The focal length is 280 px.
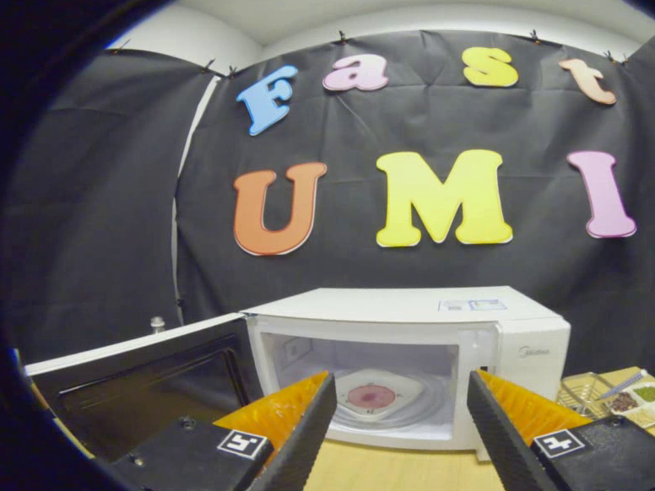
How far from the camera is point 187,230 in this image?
0.88 m

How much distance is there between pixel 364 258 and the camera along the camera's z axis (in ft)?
2.21

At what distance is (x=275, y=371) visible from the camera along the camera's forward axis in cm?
35.4

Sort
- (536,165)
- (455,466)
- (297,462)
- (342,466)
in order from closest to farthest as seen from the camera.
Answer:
(297,462), (455,466), (342,466), (536,165)

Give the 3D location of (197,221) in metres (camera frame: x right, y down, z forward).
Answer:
(-0.460, -0.103, 0.871)

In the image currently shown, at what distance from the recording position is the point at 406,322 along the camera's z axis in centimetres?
27.0

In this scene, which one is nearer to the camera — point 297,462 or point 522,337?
point 297,462

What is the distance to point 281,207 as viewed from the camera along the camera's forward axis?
0.77 metres

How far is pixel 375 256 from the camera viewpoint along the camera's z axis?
26.11 inches

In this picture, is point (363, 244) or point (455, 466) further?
point (363, 244)

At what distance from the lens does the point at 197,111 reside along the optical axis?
0.94 m

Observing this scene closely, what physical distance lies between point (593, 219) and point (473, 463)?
0.68 meters

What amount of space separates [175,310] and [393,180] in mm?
852

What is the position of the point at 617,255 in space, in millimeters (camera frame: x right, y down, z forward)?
(725, 1, 386)

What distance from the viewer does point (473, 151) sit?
0.61 meters

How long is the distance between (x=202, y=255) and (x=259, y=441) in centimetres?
87.5

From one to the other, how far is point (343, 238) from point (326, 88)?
60.0cm

